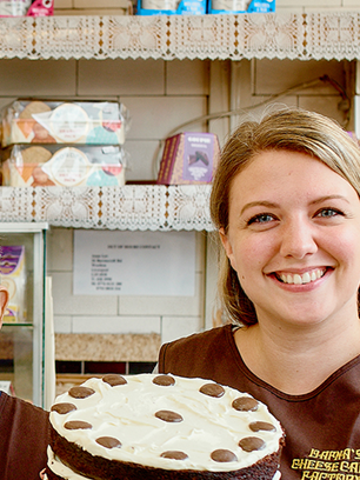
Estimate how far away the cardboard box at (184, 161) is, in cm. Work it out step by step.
Endpoints: (161, 157), (218, 157)
Physical span ≈ 21.1 cm
Span in pixels = 218 - 161 = 57 px
Focal length ≈ 810 px
Depth = focal length * physical span / span in pixels = 810 * 21.1 / 57 = 299.8 cm
